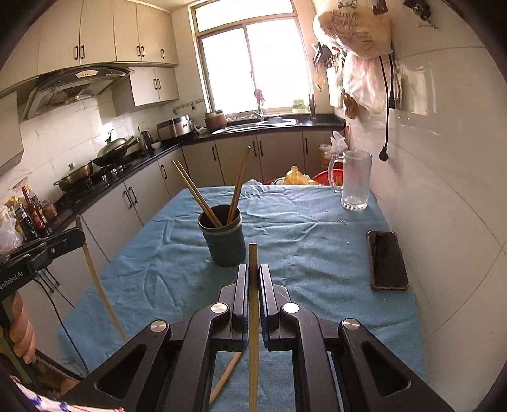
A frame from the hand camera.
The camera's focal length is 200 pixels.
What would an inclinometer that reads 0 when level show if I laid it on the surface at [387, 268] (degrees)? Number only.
4
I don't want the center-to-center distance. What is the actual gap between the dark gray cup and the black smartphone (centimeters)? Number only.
24.8
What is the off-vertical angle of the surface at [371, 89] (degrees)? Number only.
13
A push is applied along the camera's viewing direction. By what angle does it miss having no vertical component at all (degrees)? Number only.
30
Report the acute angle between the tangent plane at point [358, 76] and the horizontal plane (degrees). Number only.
85
